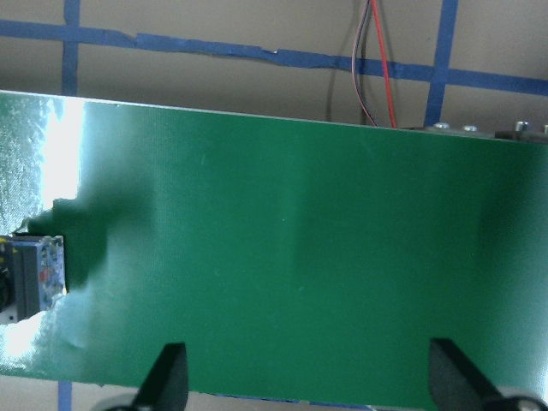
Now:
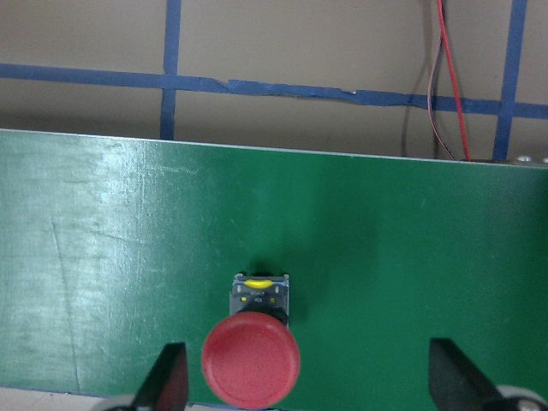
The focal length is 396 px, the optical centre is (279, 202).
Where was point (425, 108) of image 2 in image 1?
[350, 71]
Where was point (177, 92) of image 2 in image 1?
[79, 45]
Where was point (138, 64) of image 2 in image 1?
[35, 13]
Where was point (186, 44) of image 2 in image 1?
out of view
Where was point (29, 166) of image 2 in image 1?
out of view
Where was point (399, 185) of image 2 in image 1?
[301, 149]
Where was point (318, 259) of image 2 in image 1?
[213, 231]
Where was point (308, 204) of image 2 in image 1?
[201, 168]
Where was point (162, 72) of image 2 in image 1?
[62, 22]
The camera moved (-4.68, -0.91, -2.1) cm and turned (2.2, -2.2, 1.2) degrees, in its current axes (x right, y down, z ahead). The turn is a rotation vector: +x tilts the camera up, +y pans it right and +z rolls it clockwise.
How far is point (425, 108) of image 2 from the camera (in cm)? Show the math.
Match in image 1: (350, 71)
Lens distortion: small
Corrected for the turn = (350, 71) rotated by (-2.2, 2.2, -1.2) degrees = (362, 85)
Shift in x = 362 - 425 = -63 px
Pixels from centre = 362 - 279 = 83 px
Depth = (focal length * move right - pixels from centre * move ahead) / shift = (396 * (-4.68) - 83 * (-2.1)) / (-63) = (-1853.28 - (-174.3)) / (-63) = -1678.98 / (-63) = 26.7 cm
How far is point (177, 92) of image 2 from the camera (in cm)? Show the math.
Match in image 1: (79, 45)
Lens distortion: small
Corrected for the turn = (79, 45) rotated by (-2.2, 2.2, -1.2) degrees = (97, 69)
Shift in x = 97 - 177 = -80 px
Pixels from centre = 97 - 279 = -182 px
Depth = (focal length * move right - pixels from centre * move ahead) / shift = (396 * (-4.68) - (-182) * (-2.1)) / (-80) = (-1853.28 - 382.2) / (-80) = -2235.48 / (-80) = 27.9 cm
